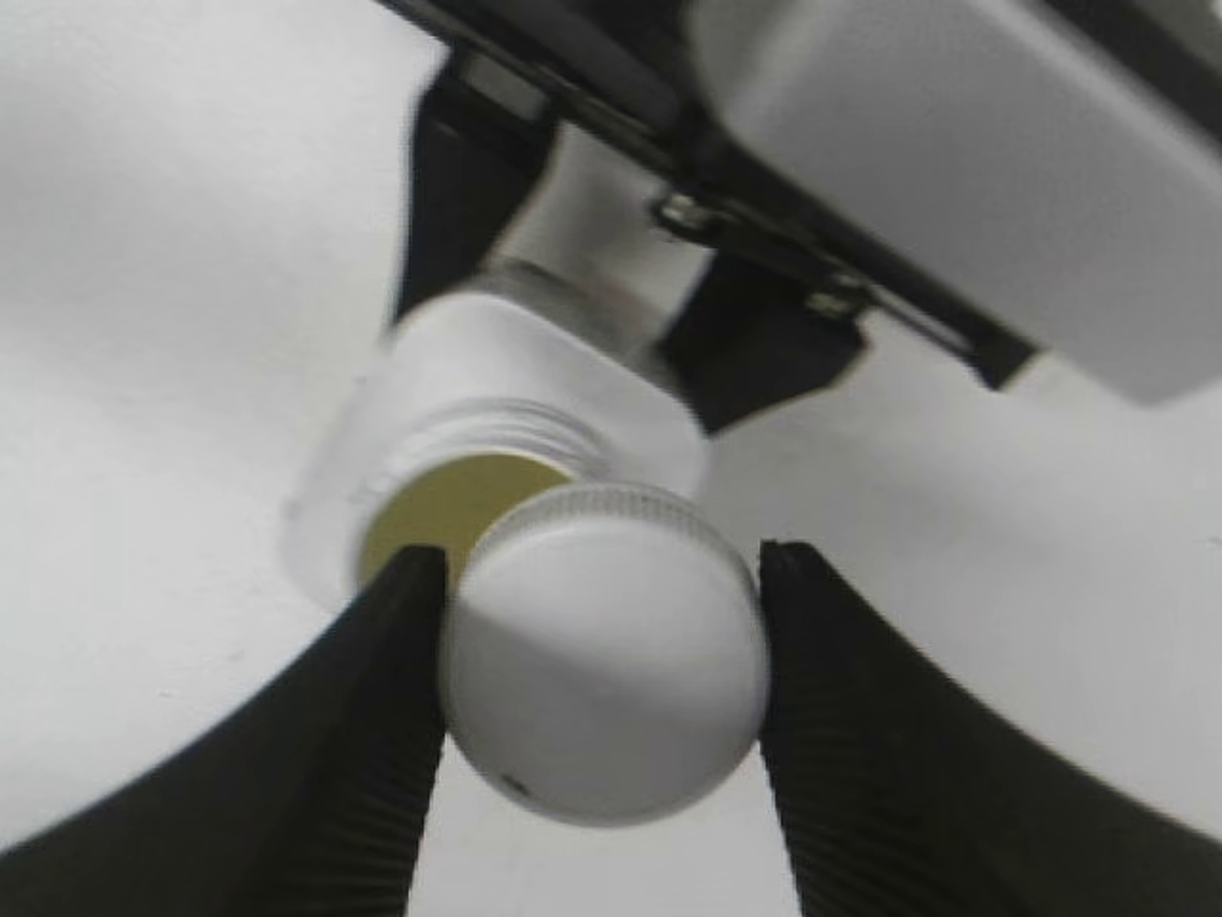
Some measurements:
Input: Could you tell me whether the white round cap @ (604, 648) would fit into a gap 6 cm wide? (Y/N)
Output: Y
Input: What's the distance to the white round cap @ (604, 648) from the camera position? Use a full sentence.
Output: The distance between the lens and the white round cap @ (604, 648) is 4.3 in.
